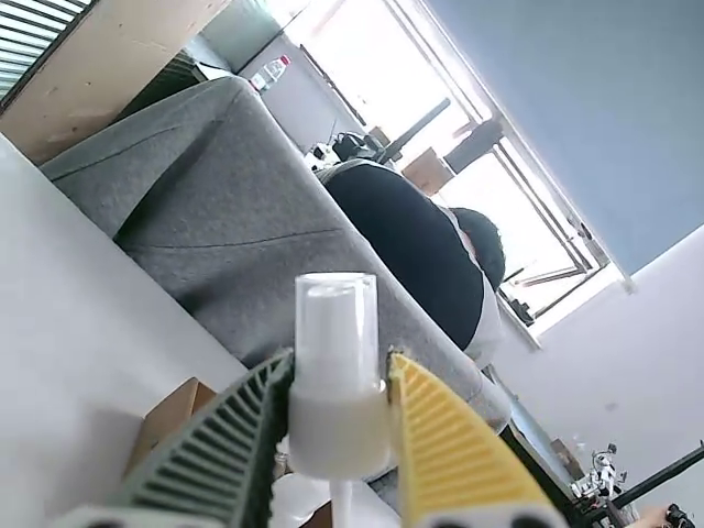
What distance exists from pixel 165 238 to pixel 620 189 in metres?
2.43

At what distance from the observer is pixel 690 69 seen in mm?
2242

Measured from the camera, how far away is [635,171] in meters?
2.38

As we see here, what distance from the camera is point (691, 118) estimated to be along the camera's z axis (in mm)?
2304

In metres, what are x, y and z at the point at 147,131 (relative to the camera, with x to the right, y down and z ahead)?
(-0.204, -0.134, 0.497)

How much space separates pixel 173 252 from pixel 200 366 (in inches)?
4.97

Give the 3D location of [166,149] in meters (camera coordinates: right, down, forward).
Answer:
(-0.183, -0.115, 0.491)

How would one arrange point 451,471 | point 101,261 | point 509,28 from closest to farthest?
point 451,471 → point 101,261 → point 509,28

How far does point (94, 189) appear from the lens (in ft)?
1.65

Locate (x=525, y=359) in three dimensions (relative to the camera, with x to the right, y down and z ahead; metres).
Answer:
(0.955, 0.516, 2.748)

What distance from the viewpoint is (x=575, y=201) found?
7.951 ft

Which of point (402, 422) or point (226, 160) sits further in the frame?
point (226, 160)

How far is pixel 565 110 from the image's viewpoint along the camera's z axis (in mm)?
2295

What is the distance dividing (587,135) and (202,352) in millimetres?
2328

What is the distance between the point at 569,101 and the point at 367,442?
2.51m

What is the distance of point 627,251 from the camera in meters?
2.49

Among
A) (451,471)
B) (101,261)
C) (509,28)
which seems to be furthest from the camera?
(509,28)

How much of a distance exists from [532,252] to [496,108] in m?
0.88

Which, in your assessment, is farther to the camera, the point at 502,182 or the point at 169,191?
the point at 502,182

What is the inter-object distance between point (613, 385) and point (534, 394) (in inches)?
16.50

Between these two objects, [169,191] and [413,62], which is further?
[413,62]

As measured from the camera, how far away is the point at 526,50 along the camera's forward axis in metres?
2.22

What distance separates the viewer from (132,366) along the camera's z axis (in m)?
0.39
